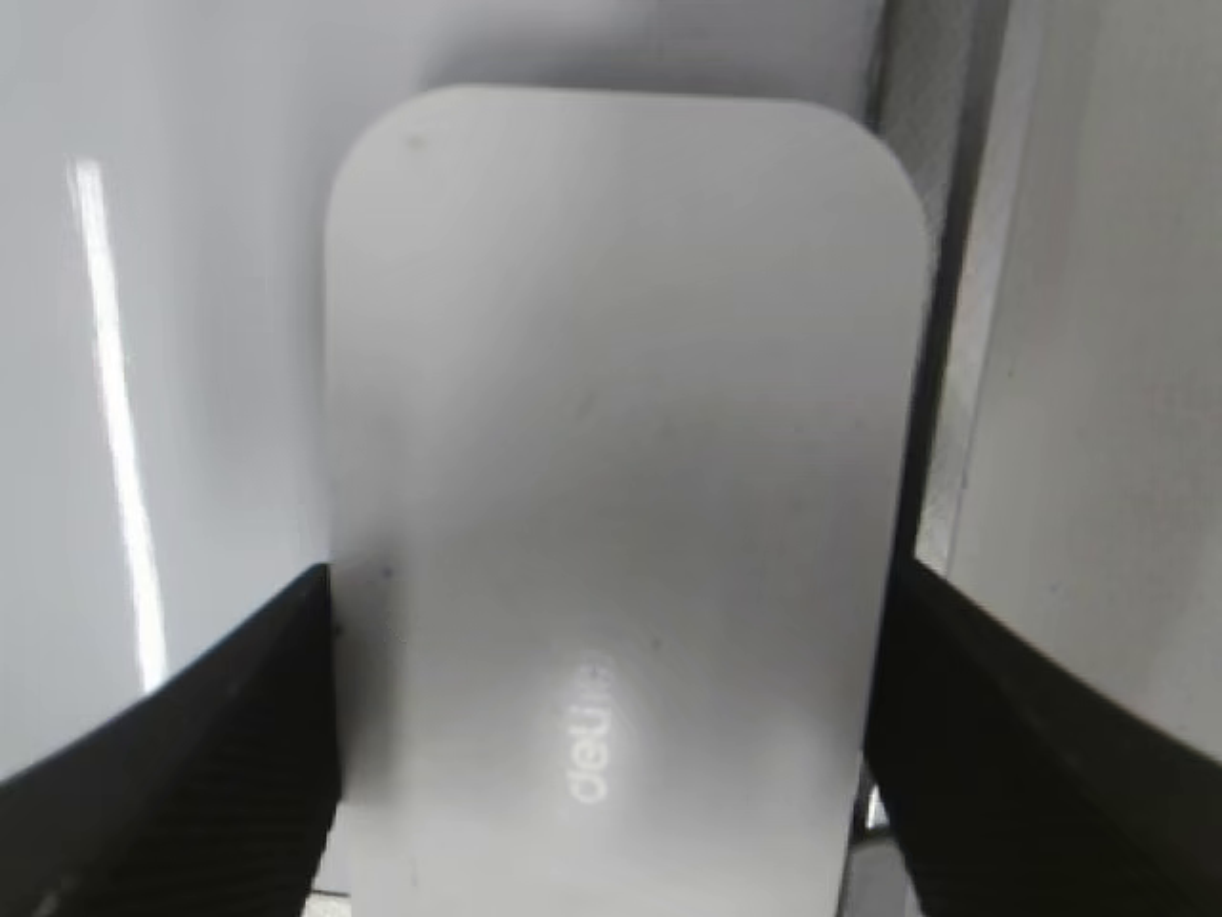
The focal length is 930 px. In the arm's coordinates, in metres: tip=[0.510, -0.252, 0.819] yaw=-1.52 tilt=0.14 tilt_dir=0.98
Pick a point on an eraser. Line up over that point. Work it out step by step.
Eraser: pixel (611, 497)
Spot straight below the gripper: (606, 620)
Gap right in the picture ≈ 0.001 m
Gap up in the picture ≈ 0.024 m
Picture right, in the arm's axes = (cos(yaw), sin(yaw)) = (cos(-1.52), sin(-1.52)) = (0.051, -0.999)
Picture up, in the arm's axes = (-sin(yaw), cos(yaw)) = (0.999, 0.051)
Move = gap right · picture right + gap up · picture up = 0.001 · (0.051, -0.999) + 0.024 · (0.999, 0.051) = (0.024, 0.000) m
Goal = tip + move = (0.510, -0.252) + (0.024, 0.000) = (0.534, -0.252) m
Length of the move = √(0.024² + 0.000²) = 0.024 m
Lined up to begin with (within 0.02 m)? 0.024 ≥ 0.02, so no
